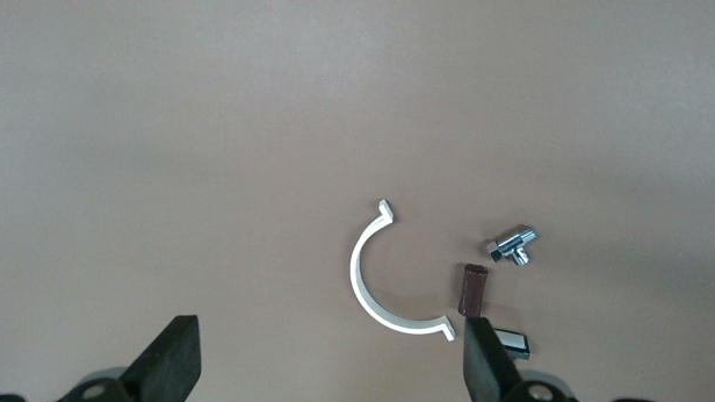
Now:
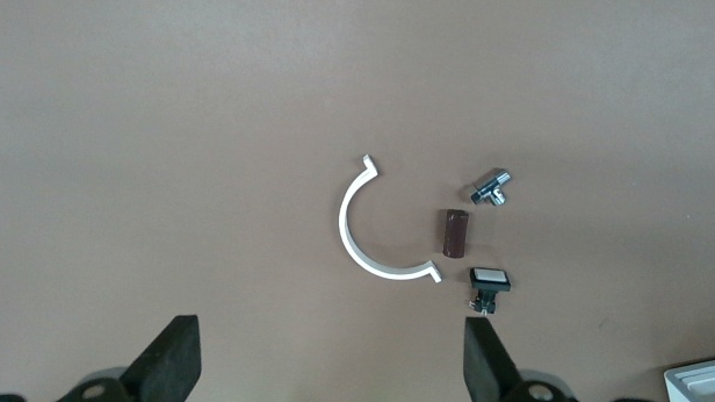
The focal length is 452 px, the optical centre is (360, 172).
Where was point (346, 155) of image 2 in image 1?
[362, 198]
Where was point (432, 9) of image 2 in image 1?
[461, 53]
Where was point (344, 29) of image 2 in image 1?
[367, 69]
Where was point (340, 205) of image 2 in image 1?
[353, 249]
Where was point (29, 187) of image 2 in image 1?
[57, 204]
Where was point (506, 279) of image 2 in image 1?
[526, 345]
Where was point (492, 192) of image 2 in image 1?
[515, 250]
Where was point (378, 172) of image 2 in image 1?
[395, 219]
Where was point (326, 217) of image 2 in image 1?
[338, 260]
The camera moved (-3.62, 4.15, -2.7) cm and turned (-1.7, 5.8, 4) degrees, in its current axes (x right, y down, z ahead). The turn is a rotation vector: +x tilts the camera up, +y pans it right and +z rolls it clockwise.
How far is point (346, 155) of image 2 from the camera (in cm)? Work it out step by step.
In image 1: (362, 198)
Lens distortion: small
Without the rotation = (362, 198) rotated by (1.7, -5.8, -4) degrees = (318, 186)
Disparity in y = 186 - 155 = 31 px
Pixels from centre = 186 - 172 = 14 px
Depth = (focal length * move down - pixels from centre * move ahead) / disparity = (452 * 4.15 - 14 * (-2.7)) / 31 = (1875.8 - (-37.8)) / 31 = 1913.6 / 31 = 61.7 cm
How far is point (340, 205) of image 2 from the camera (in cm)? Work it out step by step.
In image 1: (353, 249)
Lens distortion: small
Without the rotation = (353, 249) rotated by (1.7, -5.8, -4) degrees = (312, 238)
Disparity in y = 238 - 205 = 33 px
Pixels from centre = 238 - 172 = 66 px
Depth = (focal length * move down - pixels from centre * move ahead) / disparity = (452 * 4.15 - 66 * (-2.7)) / 33 = (1875.8 - (-178.2)) / 33 = 2054 / 33 = 62.2 cm
